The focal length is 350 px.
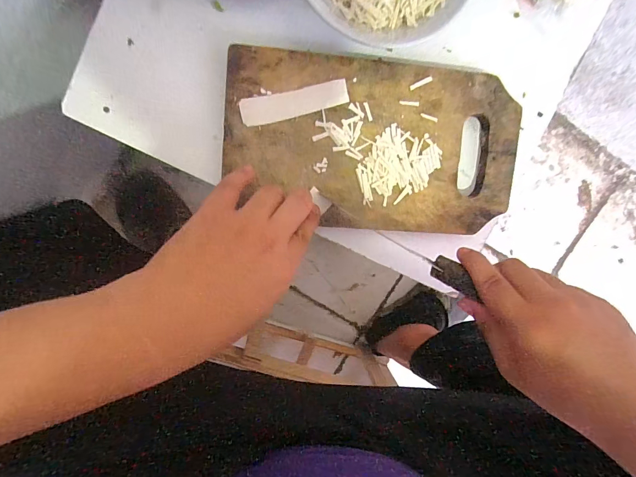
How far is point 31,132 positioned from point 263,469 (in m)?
0.45

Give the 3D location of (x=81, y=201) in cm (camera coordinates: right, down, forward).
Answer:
(-32.0, -5.0, 46.8)

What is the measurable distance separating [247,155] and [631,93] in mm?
618

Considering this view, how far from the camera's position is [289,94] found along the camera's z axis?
0.31 metres

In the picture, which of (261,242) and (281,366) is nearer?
(261,242)

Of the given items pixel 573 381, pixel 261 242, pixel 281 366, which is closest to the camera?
pixel 261 242

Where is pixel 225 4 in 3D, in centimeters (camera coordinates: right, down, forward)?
(-8.2, -20.7, 30.6)

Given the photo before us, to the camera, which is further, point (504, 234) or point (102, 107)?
point (504, 234)

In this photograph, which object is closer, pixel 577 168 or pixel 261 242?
pixel 261 242

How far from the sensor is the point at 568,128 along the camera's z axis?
705mm

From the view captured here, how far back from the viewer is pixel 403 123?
329 millimetres

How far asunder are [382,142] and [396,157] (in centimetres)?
2.0

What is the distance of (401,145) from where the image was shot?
330mm

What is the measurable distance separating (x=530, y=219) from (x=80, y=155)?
817 mm

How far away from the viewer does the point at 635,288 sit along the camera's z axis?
77.9 cm

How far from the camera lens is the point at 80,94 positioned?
0.995 ft

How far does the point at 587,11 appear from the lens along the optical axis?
1.021 ft

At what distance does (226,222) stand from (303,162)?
4.52 inches

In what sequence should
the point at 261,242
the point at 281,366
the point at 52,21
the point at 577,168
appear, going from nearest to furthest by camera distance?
the point at 261,242 < the point at 52,21 < the point at 281,366 < the point at 577,168

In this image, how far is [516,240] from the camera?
29.36 inches

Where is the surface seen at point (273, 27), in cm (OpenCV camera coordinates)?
(-4.1, -19.3, 31.6)

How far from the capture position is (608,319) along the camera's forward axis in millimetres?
271

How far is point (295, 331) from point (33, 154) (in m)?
0.51
